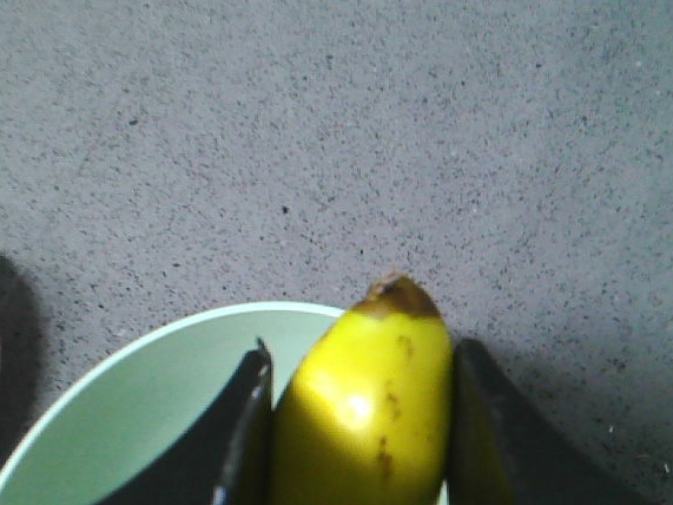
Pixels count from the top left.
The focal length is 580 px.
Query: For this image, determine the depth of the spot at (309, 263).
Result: That's 324mm.
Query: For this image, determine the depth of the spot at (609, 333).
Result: That's 291mm.
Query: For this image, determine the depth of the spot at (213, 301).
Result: That's 321mm.
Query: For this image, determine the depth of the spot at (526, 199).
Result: That's 326mm.
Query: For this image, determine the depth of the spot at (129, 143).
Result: That's 374mm.
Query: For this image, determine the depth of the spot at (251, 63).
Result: That's 390mm.
